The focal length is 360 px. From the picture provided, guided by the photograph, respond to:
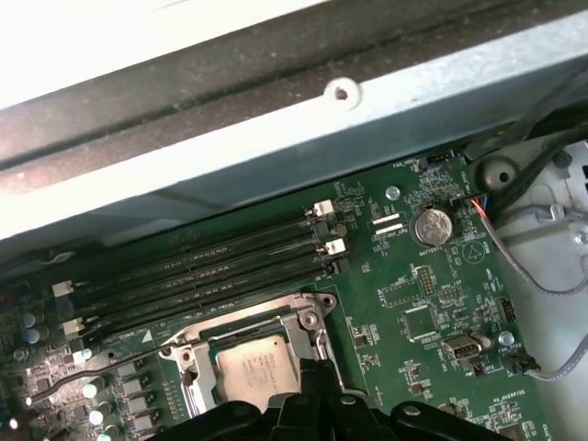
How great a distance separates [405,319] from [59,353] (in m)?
0.20

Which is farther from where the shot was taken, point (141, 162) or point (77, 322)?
point (77, 322)

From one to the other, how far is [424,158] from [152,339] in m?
0.18

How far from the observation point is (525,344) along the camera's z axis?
0.21m

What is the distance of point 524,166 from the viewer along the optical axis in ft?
0.71

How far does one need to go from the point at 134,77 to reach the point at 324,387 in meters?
0.11

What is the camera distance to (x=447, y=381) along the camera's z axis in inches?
7.82

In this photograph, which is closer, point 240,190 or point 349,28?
point 349,28

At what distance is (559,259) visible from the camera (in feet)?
0.70

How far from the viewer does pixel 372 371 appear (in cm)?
20.0

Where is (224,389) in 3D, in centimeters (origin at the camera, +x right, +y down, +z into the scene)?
(-3.7, 8.8, 19.3)

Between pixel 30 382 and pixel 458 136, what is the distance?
274 millimetres

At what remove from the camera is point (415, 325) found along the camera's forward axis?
200 mm

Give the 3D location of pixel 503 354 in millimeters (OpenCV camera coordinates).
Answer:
(116, 71, 198)

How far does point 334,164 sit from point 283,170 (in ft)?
0.11

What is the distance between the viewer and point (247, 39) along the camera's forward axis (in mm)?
52

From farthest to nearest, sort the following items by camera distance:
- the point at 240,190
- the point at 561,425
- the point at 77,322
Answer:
the point at 561,425 → the point at 77,322 → the point at 240,190

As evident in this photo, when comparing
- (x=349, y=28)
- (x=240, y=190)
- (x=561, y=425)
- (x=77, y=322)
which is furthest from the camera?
(x=561, y=425)

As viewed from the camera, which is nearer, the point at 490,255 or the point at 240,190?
the point at 240,190

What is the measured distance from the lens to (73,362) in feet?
0.67

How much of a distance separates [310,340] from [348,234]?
0.06 metres

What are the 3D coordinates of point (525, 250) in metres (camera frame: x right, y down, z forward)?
(0.138, 0.015, 0.214)

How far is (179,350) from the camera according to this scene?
19.8 cm
